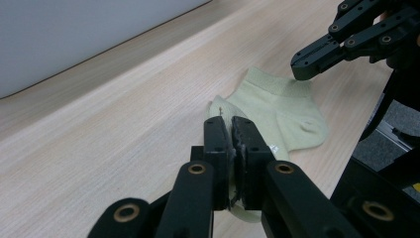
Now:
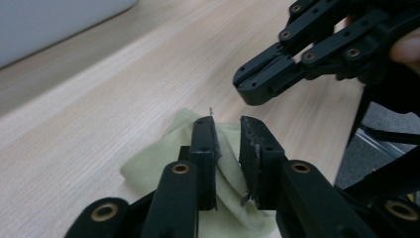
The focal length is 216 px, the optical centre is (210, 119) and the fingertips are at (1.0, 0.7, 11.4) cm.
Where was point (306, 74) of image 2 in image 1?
[347, 56]
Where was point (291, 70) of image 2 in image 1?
[336, 53]
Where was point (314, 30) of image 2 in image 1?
[358, 23]
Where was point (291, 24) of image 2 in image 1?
[339, 19]
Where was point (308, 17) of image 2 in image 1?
[354, 13]
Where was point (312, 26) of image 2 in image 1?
[356, 20]
